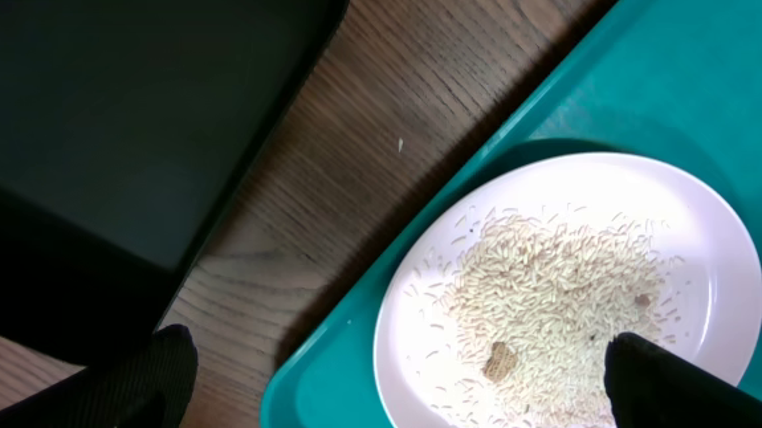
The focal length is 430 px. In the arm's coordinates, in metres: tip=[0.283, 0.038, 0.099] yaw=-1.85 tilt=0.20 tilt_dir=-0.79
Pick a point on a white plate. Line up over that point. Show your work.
White plate: at (608, 183)
Where the gripper would land: (378, 204)
Offset right in the image ≈ 0.104 m
Offset up in the image ≈ 0.012 m
Image right, in the arm's axes = (cos(yaw), sin(yaw)) = (cos(-1.85), sin(-1.85)) = (-0.276, -0.961)
Image up, in the arm's axes = (-sin(yaw), cos(yaw)) = (0.961, -0.276)
Move = offset right × image right + offset up × image up = 0.104 × (-0.276, -0.961) + 0.012 × (0.961, -0.276) = (-0.017, -0.103) m
New position = tip + move = (0.283, 0.038) + (-0.017, -0.103) = (0.266, -0.065) m
Distance to move = √((-0.017)² + (-0.103)²) = 0.104 m
Lined up before the move (within 0.02 m)? 0.104 ≥ 0.02, so no
